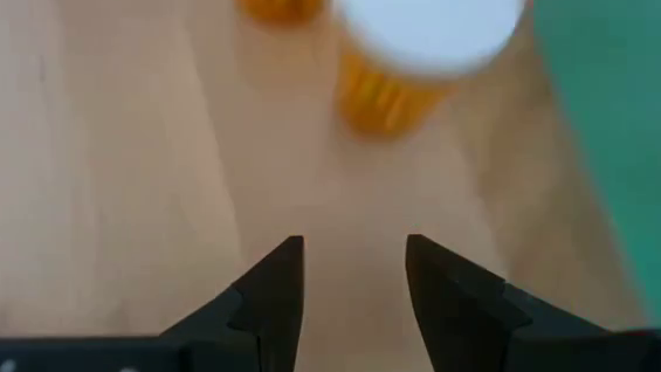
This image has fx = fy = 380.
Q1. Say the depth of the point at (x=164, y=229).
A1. Its depth is about 0.141 m.

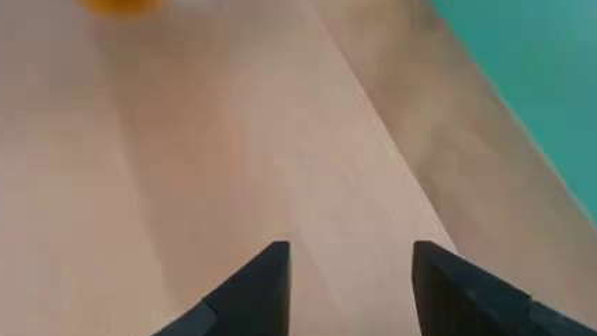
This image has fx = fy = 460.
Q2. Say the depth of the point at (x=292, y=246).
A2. Its depth is about 0.157 m.

